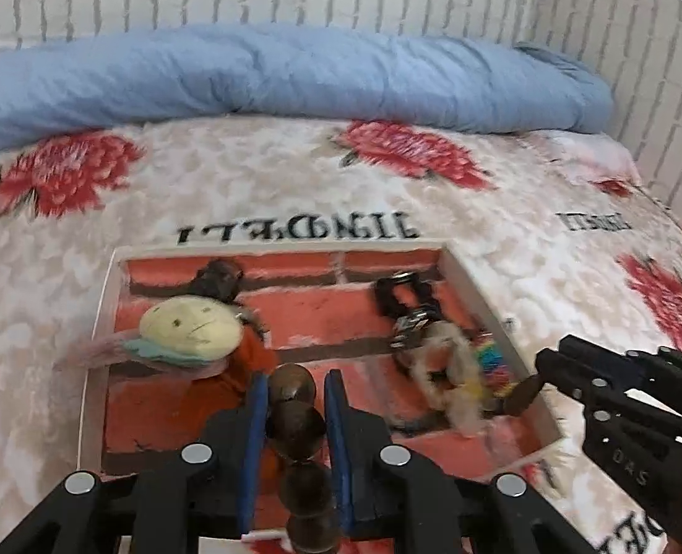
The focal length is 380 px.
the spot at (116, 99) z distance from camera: 0.519 m
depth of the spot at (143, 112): 0.559 m
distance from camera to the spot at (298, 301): 0.336 m
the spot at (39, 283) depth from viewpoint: 0.282 m
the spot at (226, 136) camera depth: 0.569 m
